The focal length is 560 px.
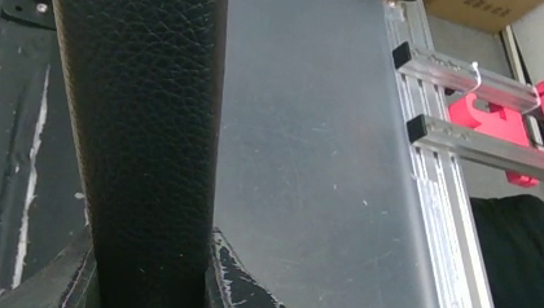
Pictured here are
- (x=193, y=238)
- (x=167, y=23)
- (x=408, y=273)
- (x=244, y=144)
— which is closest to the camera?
(x=167, y=23)

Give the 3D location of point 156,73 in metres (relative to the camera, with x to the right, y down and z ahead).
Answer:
(-0.018, -0.012, 0.083)

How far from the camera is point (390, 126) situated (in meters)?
0.72

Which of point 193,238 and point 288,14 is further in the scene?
point 288,14

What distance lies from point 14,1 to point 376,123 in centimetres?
44.1

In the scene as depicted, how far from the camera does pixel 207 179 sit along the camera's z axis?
9.7 centimetres

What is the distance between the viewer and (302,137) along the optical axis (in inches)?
24.79

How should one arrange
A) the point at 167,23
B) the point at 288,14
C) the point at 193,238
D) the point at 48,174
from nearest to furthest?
1. the point at 167,23
2. the point at 193,238
3. the point at 48,174
4. the point at 288,14

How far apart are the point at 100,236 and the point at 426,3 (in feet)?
8.85

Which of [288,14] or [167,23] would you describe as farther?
[288,14]

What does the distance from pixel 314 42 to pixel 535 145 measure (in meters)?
0.41

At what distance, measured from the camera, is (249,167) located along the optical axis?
57.0 centimetres

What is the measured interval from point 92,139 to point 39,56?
0.44 m

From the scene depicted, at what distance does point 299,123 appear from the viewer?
637 millimetres

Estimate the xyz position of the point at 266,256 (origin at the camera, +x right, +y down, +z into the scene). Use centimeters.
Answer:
(-0.8, 9.8, 53.7)

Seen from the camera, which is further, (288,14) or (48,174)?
(288,14)

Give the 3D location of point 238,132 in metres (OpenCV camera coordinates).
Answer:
(-0.036, -0.022, 0.579)

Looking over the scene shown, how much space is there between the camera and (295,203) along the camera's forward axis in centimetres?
58.6

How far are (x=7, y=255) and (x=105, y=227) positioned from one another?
35.1 centimetres

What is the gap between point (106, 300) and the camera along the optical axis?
0.360 ft

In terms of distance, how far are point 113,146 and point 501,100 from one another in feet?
2.89

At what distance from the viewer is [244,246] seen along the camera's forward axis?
20.80 inches

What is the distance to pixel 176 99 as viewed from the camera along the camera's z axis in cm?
8.6
